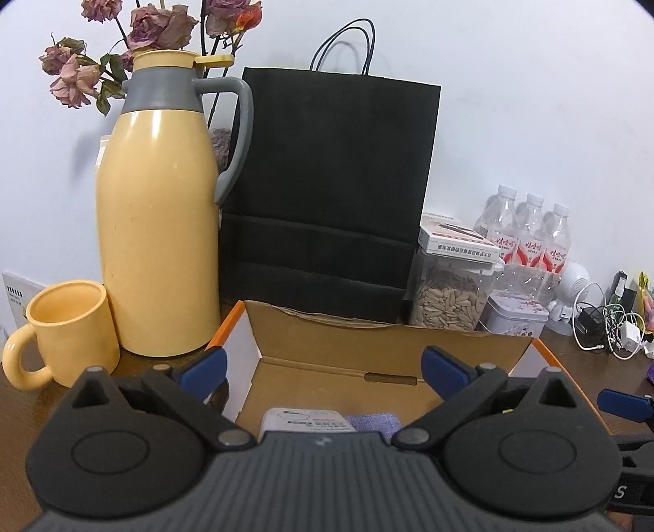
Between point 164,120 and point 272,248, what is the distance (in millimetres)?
215

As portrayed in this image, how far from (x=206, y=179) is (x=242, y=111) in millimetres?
72

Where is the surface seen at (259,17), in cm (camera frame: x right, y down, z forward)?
(-6.1, -23.8, 20.5)

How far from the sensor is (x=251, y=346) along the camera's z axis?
288 mm

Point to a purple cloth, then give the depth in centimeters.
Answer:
(374,421), 24.4 centimeters

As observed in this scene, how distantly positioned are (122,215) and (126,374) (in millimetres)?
158

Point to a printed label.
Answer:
(307,421)

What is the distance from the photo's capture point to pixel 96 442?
0.045 metres

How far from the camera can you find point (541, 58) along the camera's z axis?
339 mm

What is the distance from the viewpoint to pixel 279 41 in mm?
383

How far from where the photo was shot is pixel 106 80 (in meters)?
0.264

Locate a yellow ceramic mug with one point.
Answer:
(66, 332)

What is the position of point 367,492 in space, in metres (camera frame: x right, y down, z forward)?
(0.007, 0.039, 0.043)

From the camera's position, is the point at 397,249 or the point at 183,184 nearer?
the point at 183,184

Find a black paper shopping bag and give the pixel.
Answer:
[327, 196]

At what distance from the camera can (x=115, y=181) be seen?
22.0 centimetres

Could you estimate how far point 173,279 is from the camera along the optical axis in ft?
0.882

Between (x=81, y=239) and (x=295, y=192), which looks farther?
(x=81, y=239)

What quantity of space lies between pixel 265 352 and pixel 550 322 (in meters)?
0.523

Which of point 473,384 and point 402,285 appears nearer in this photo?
point 473,384

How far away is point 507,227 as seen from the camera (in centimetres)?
43.2
